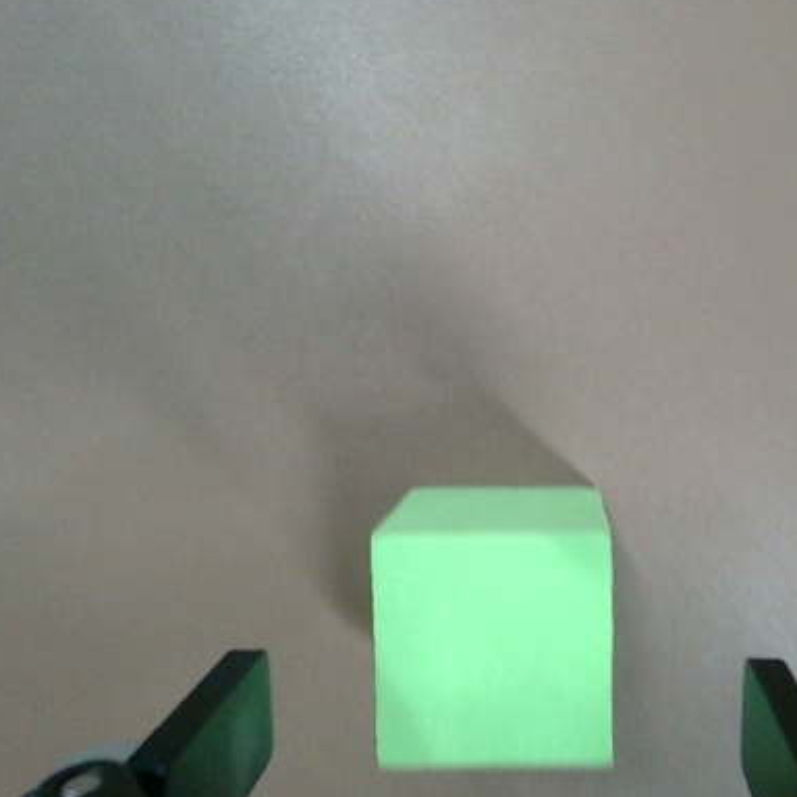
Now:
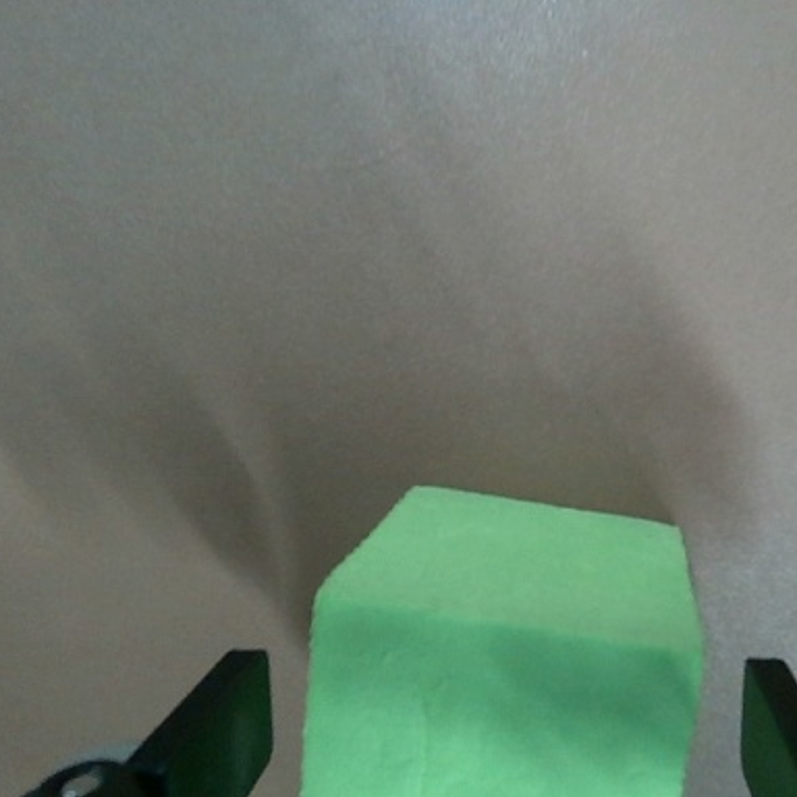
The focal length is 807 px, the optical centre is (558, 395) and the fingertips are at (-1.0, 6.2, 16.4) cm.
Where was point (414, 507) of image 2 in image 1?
[416, 498]
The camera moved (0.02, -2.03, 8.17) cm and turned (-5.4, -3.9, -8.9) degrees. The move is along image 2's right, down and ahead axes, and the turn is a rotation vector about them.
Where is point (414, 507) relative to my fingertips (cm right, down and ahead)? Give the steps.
In image 1: (416, 498)
Lens distortion: small
Corrected for the turn = (416, 498) rotated by (5.4, 3.9, 8.9) degrees = (464, 402)
Parallax in y = 402 - 507 = -105 px
Pixels from centre = 402 - 395 = 7 px
Depth = (focal length · move down - pixels from centre · move ahead) / parallax = (807 · (-2.03) - 7 · 8.17) / (-105) = (-1638.21 - 57.19) / (-105) = -1695.4 / (-105) = 16.1 cm
Right of the camera = (x - centre x) · depth / focal length = (414 - 558) · 16.1 / 807 = -2.9 cm
Down from the camera = (y - centre y) · depth / focal length = (507 - 395) · 16.1 / 807 = 2.2 cm
From the fingertips = (right, down, depth) - fingertips = (-2.9, 2.2, 16.1) - (-1.0, 6.2, 16.4) = (-1.9, -4.0, -0.3) cm
Between the fingers? no
